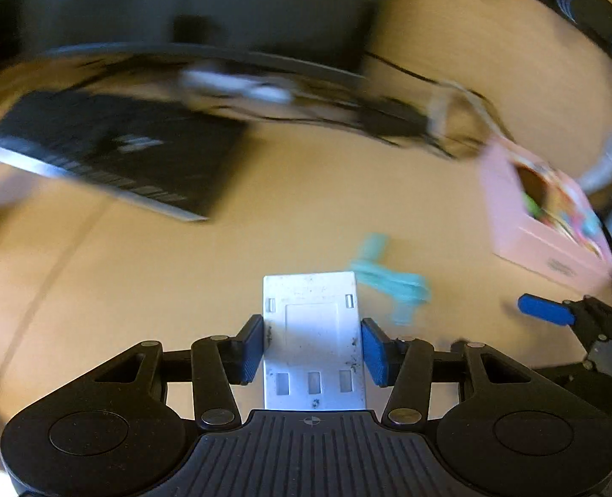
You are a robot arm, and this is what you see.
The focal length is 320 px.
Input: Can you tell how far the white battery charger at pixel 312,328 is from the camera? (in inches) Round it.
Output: Depth: 6 in.
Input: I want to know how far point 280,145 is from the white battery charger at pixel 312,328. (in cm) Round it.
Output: Straight line: 27 cm.
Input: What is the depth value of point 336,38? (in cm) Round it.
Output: Maybe 28 cm.
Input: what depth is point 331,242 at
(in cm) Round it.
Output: It's 29 cm away.
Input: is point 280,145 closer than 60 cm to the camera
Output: yep
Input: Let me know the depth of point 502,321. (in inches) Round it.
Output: Estimated at 11 in.
